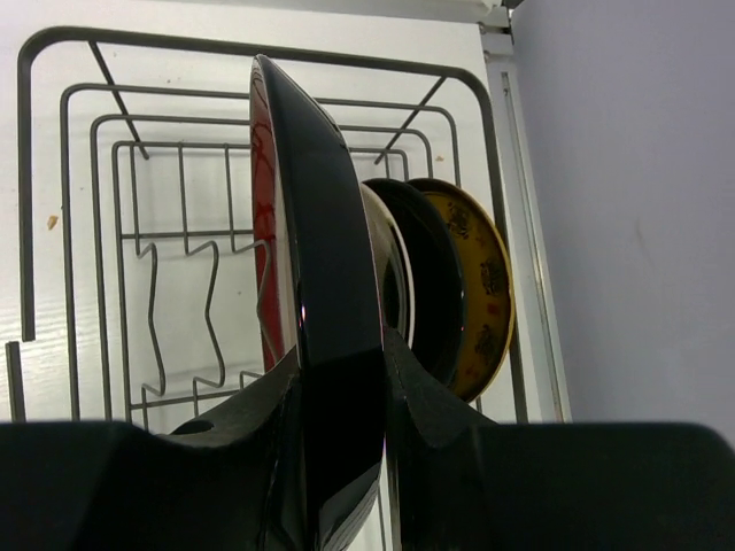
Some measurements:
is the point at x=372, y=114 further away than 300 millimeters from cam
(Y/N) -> Y
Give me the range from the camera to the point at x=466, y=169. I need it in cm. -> 41.1
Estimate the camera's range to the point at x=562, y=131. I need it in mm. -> 428
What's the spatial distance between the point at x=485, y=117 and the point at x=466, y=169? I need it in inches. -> 4.8
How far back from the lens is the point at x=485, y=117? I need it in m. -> 0.291
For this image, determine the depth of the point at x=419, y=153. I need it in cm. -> 39.1
